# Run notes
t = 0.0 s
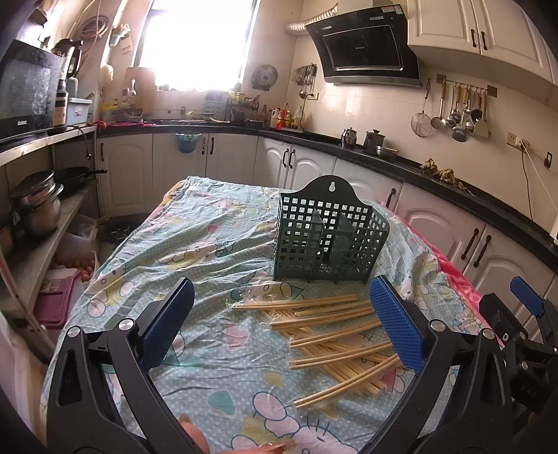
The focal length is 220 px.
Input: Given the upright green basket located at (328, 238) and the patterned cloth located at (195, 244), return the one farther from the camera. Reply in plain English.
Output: Of the upright green basket located at (328, 238) and the patterned cloth located at (195, 244), the more distant from the viewpoint is the patterned cloth.
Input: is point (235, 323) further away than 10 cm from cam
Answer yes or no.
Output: yes
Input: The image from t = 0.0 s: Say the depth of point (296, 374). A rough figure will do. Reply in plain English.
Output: The distance between the lens and point (296, 374) is 19 cm.
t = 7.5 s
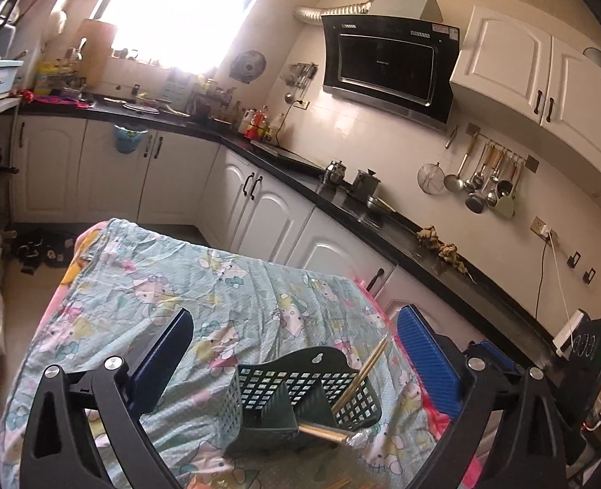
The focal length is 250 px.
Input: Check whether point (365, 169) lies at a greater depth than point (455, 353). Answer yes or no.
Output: yes
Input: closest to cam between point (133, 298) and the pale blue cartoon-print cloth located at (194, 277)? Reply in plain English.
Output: Measured from the camera, the closer of point (133, 298) and the pale blue cartoon-print cloth located at (194, 277) is point (133, 298).
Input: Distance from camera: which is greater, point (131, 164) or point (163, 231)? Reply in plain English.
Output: Between point (131, 164) and point (163, 231), the object deeper in the scene is point (163, 231).
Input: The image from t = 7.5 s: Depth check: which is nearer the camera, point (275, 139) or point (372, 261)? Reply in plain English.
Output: From the camera's viewpoint, the closer of point (275, 139) and point (372, 261) is point (372, 261).
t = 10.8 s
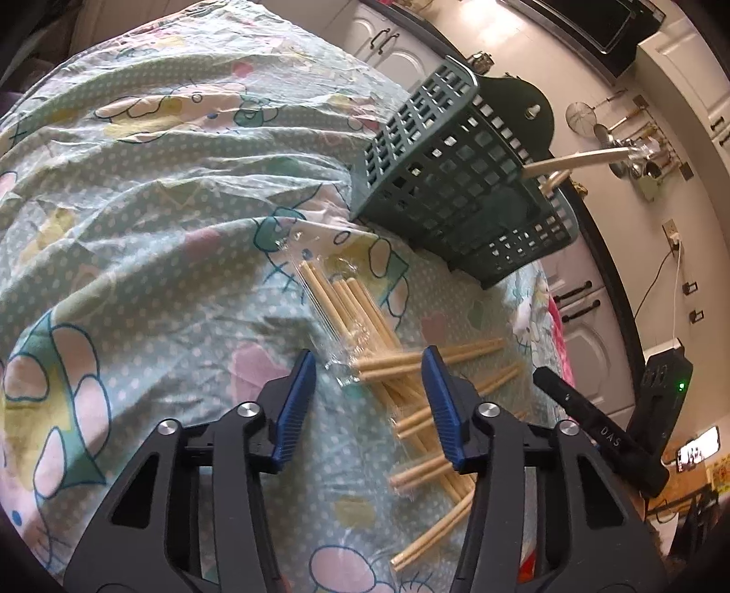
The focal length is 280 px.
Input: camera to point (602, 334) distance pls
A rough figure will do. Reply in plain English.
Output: Point (602, 334) lies at roughly 56 cm from the camera.
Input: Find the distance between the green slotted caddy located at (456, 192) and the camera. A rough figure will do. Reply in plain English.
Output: The distance from the camera to the green slotted caddy located at (456, 192) is 17 cm.
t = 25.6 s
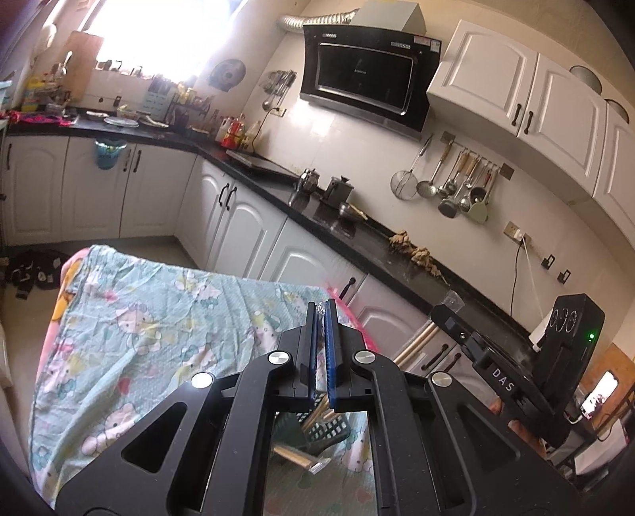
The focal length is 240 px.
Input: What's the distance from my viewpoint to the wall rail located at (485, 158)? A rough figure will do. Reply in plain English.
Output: The distance from the camera to the wall rail located at (485, 158) comes out to 98 cm.
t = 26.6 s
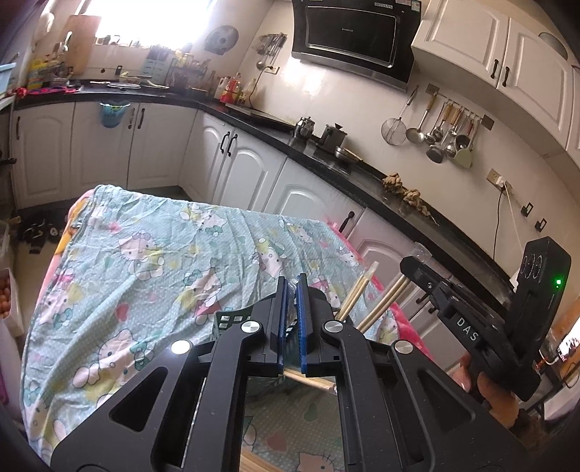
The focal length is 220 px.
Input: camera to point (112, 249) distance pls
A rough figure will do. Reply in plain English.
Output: From the lens, point (112, 249) is about 32 cm away.
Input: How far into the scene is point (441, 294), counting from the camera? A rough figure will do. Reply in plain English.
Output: Along the camera's viewing axis, point (441, 294) is 14 cm out.
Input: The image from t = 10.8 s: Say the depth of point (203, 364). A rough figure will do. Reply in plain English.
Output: In camera coordinates, point (203, 364) has a depth of 9 cm.
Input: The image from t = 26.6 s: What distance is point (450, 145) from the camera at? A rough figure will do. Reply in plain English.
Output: The camera sees point (450, 145) at a depth of 88 cm.
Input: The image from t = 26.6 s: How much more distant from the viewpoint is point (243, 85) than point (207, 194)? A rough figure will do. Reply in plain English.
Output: Relative to the camera, point (243, 85) is deeper than point (207, 194) by 25 cm.
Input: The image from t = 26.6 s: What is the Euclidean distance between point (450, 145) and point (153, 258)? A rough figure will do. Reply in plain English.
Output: The estimated distance from point (153, 258) to point (450, 145) is 131 cm.
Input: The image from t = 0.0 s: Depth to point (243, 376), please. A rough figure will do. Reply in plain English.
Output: Relative to the camera, point (243, 376) sits at a depth of 18 cm.
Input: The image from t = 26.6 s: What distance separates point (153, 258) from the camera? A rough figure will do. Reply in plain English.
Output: In camera coordinates, point (153, 258) has a depth of 35 cm.
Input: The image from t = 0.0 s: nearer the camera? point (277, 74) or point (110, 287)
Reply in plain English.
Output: Looking at point (277, 74) and point (110, 287), what sits nearer the lens is point (110, 287).
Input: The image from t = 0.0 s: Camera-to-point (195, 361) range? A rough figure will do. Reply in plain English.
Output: The z-distance from the camera to point (195, 361) is 18 cm.
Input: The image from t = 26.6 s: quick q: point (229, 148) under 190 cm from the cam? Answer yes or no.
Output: yes
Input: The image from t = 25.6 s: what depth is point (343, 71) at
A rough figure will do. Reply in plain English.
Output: Relative to the camera, point (343, 71) sits at a depth of 115 cm.
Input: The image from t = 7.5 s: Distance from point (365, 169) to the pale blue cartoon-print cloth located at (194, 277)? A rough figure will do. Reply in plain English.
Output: As the crow flies, the pale blue cartoon-print cloth located at (194, 277) to point (365, 169) is 121 cm.
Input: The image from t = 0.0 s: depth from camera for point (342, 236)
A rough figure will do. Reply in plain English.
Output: Point (342, 236) lies at roughly 31 cm from the camera.
